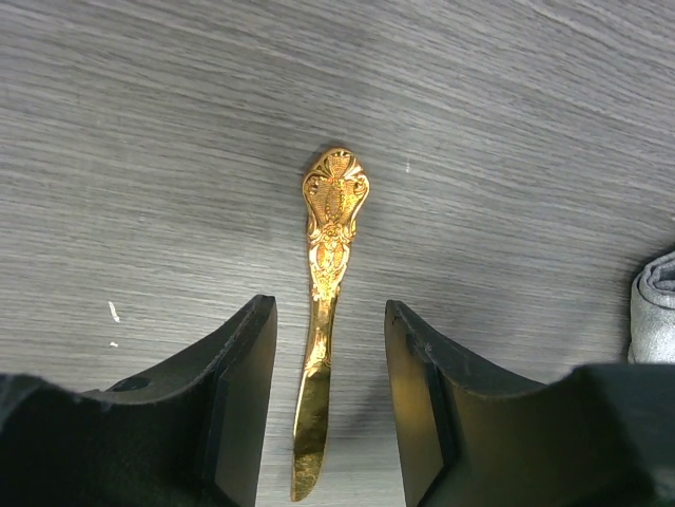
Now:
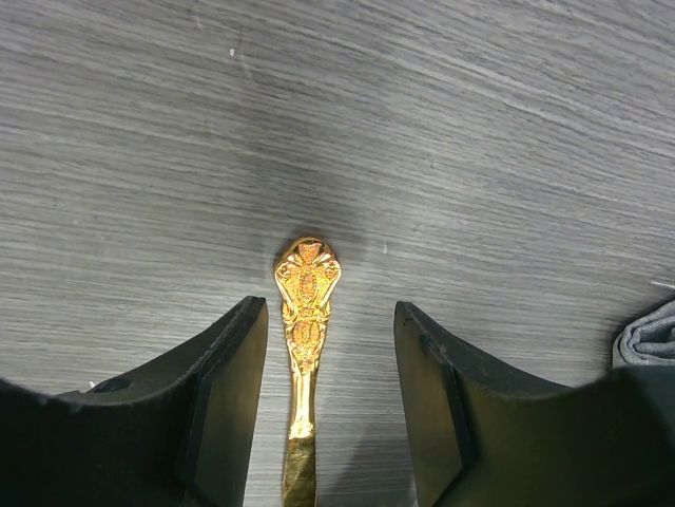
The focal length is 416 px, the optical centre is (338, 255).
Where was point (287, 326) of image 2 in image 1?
[310, 247]
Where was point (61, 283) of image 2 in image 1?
[82, 190]
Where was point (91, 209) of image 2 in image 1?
[114, 109]
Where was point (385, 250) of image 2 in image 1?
[408, 169]
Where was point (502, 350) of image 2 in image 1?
[521, 286]
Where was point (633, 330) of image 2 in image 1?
[653, 268]
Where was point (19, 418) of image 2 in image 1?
on the gripper
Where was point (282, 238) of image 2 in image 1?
[305, 150]
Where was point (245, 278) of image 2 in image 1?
[266, 193]
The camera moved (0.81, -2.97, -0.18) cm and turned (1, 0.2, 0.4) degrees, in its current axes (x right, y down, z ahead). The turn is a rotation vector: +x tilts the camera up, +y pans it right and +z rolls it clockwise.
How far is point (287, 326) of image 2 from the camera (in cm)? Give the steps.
In image 1: (310, 247)
Lens distortion: small
Corrected for the turn = (310, 247) rotated by (-1, -0.2, -0.4) degrees = (309, 254)
Parallax in y = 254 - 326 = -72 px
Pixels from centre = 254 - 255 = -1 px
Depth = (focal length * move down - pixels from centre * move ahead) / parallax = (416 * (-2.97) - (-1) * (-0.18)) / (-72) = (-1235.52 - 0.18) / (-72) = -1235.7 / (-72) = 17.2 cm
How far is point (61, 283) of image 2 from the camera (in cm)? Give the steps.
In image 1: (82, 190)
Lens distortion: small
Corrected for the turn = (82, 190) rotated by (-1, -0.2, -0.4) degrees = (80, 199)
Parallax in y = 199 - 283 = -84 px
Pixels from centre = 199 - 255 = -56 px
Depth = (focal length * move down - pixels from centre * move ahead) / parallax = (416 * (-2.97) - (-56) * (-0.18)) / (-84) = (-1235.52 - 10.08) / (-84) = -1245.6 / (-84) = 14.8 cm
